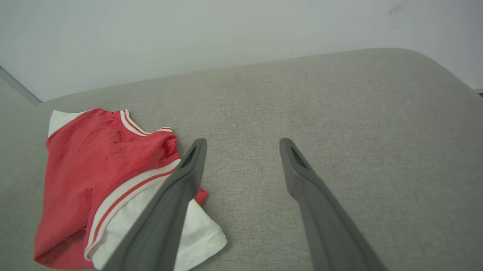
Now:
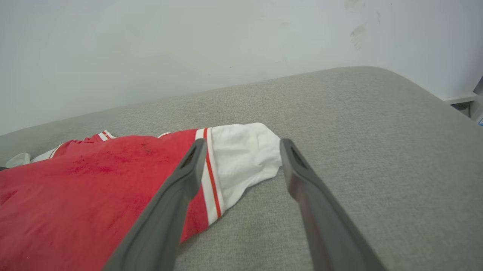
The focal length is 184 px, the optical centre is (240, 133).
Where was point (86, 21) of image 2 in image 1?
out of view
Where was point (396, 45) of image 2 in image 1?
[434, 28]
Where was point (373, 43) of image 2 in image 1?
[409, 23]
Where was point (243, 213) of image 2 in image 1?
[281, 170]
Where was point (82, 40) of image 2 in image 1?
[122, 11]
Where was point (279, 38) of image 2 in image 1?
[313, 14]
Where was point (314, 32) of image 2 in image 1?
[350, 9]
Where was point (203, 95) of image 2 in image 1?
[237, 70]
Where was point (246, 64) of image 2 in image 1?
[277, 40]
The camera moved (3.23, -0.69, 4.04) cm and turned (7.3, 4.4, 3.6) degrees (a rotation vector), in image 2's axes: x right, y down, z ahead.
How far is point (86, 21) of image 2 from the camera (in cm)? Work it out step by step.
Same point in image 1: out of view, so can't triangulate
Estimated depth ≈ 45.2 cm
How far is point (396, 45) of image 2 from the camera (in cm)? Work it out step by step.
Same point in image 1: (434, 28)
Lens distortion: too large to triangulate
Estimated depth ≈ 51.5 cm
